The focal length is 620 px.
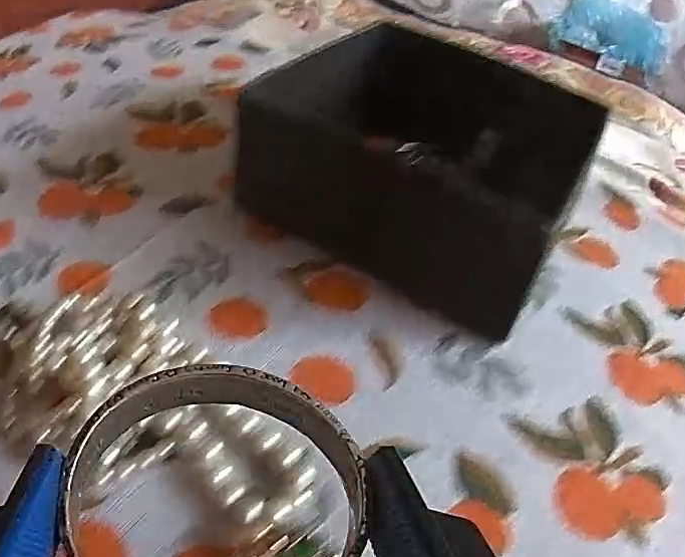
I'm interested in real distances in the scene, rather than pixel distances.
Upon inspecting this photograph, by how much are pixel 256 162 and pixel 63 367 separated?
0.112 m

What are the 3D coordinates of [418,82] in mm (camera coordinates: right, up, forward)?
(42, 101, 312)

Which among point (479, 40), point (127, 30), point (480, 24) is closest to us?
point (127, 30)

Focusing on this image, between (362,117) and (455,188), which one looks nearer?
(455,188)

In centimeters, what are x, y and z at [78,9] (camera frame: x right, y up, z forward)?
(-49.7, 54.3, 106.1)

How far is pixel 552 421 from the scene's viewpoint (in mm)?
203

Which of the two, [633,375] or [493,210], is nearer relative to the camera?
[493,210]

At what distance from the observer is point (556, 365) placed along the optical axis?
8.75 inches

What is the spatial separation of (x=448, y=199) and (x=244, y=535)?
12.2 centimetres

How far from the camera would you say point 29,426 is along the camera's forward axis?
0.167 m

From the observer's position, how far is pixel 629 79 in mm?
1661

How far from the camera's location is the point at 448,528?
90mm

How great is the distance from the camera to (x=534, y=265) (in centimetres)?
19.7

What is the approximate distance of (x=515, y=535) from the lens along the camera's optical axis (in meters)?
0.170

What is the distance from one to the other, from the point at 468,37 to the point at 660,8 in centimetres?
88.6

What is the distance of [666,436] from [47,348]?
0.718ft

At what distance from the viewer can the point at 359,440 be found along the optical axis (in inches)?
7.35

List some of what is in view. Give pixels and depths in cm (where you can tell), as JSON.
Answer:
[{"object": "pearls", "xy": [99, 353], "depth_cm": 17.8}, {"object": "silver open bangle", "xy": [220, 424]}]
